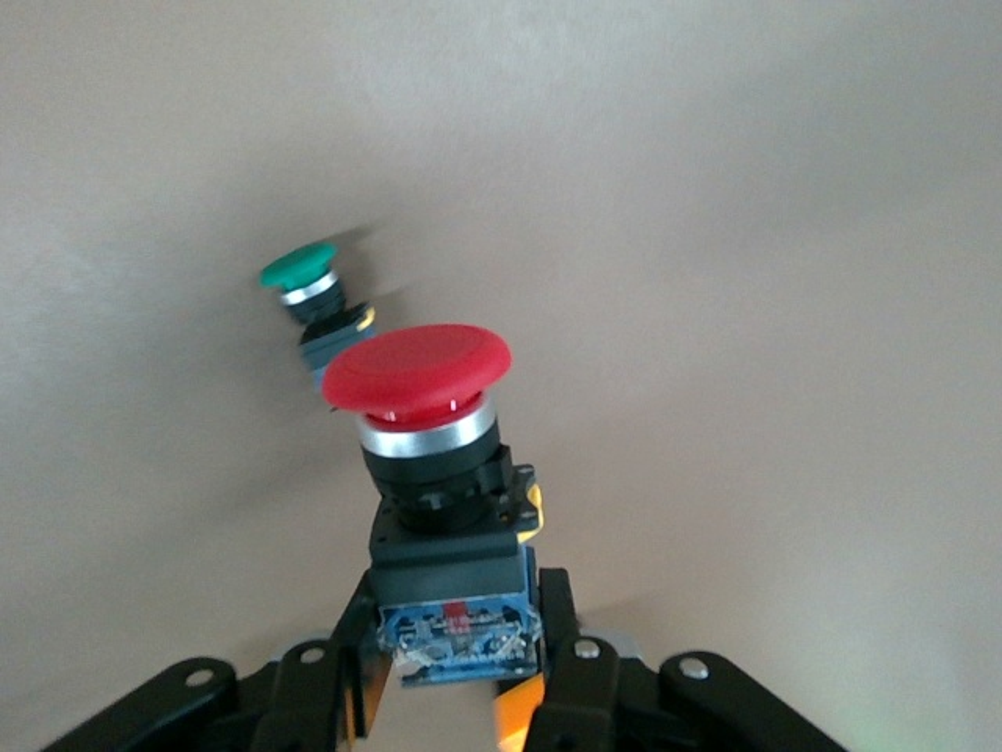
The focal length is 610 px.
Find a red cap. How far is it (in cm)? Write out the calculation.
Position in the image: (418, 376)
Endpoints: (324, 397), (511, 359)
Size in pixels = √((511 - 324)² + (397 - 359)²) = 191 px
Actual size ≈ 3.9 cm
Depth = focal length × actual size / size in pixels = 610 × 3.9 / 191 = 12.5 cm
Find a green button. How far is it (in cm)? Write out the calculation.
Position in the image: (301, 267)
Endpoints: (264, 286), (335, 250)
Size in pixels = √((335 - 264)² + (286 - 250)²) = 80 px
Actual size ≈ 3.7 cm
Depth = focal length × actual size / size in pixels = 610 × 3.7 / 80 = 28.2 cm
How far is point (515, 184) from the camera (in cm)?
30.8
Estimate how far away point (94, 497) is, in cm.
34.9
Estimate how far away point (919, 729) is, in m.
0.526
